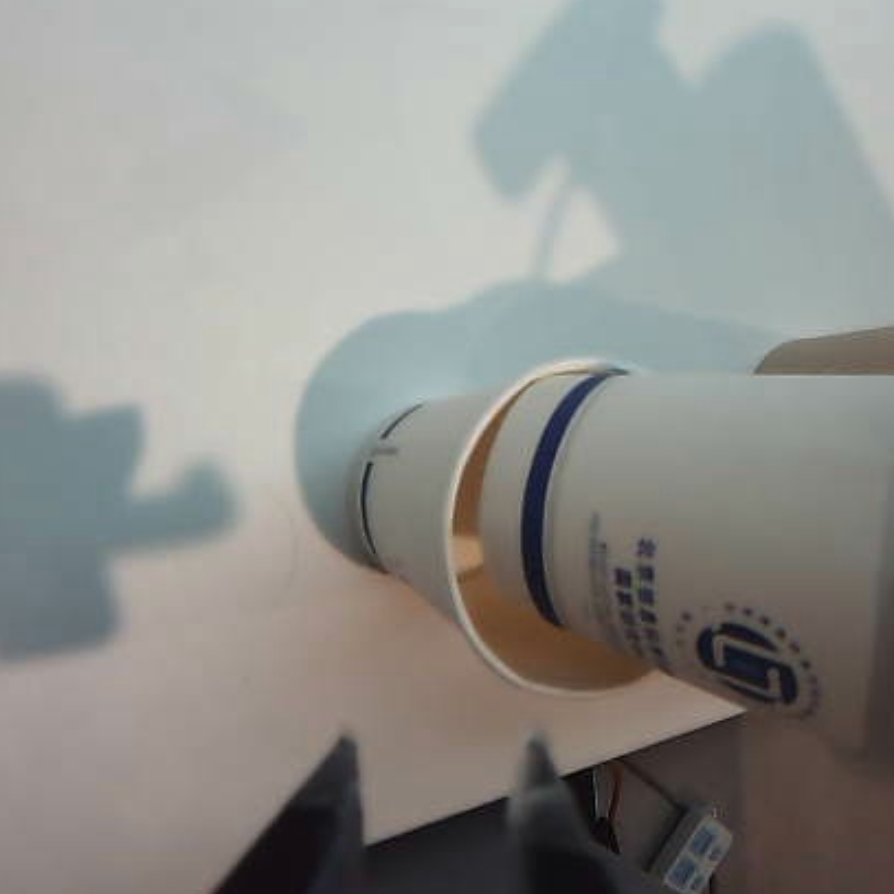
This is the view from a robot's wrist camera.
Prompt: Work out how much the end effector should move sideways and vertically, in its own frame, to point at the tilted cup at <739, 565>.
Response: To line the gripper up with the tilted cup at <739, 565> in its own frame, it should move 4.0 cm to the right and 2.2 cm down.

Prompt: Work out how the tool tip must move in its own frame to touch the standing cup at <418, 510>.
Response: The hand-frame displacement from the fingertips to the standing cup at <418, 510> is 1.8 cm to the left, 5.4 cm down and 11.6 cm forward.

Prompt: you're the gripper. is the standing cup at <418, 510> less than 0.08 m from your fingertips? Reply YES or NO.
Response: NO

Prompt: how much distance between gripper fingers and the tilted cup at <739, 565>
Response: The gap from the gripper tips to the tilted cup at <739, 565> is around 7.5 cm.

